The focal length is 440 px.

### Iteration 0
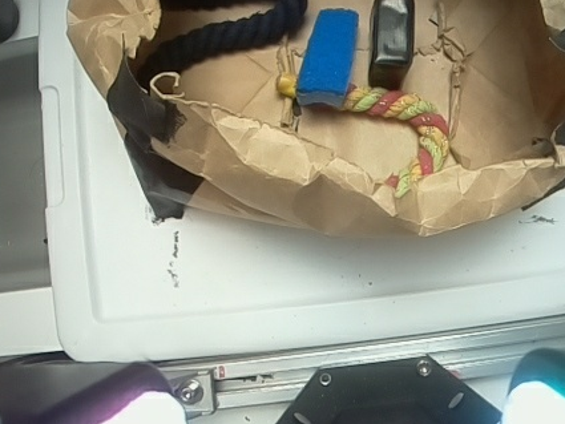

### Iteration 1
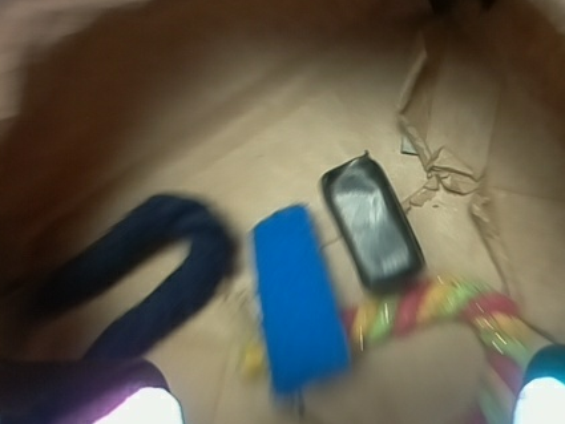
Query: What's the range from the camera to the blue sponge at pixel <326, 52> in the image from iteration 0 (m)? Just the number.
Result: 0.26
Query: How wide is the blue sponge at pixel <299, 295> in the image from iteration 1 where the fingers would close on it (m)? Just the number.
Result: 0.03
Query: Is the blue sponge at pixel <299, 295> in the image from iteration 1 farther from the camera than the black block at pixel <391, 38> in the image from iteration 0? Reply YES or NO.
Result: NO
